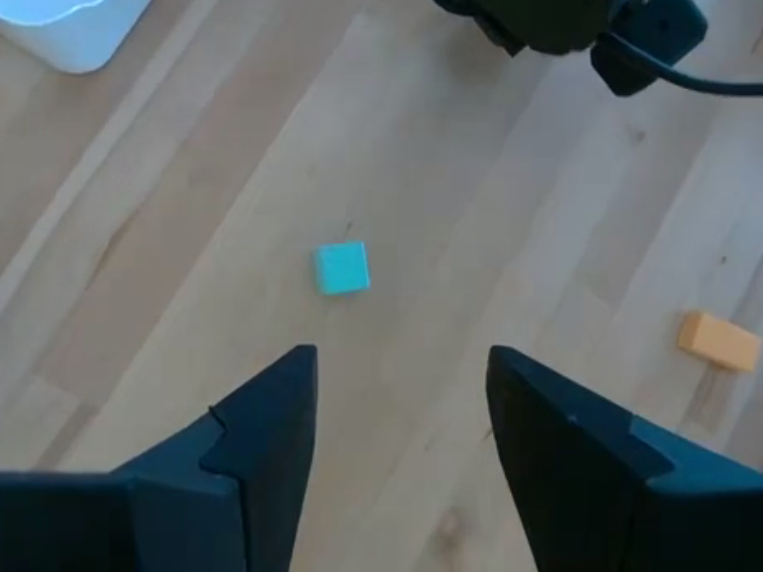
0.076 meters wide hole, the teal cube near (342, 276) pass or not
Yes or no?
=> Yes
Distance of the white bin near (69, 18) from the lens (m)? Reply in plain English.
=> The distance between the camera and the white bin near (69, 18) comes out to 0.271 meters.
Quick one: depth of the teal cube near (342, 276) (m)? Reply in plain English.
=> The teal cube near (342, 276) is at a depth of 0.343 meters.
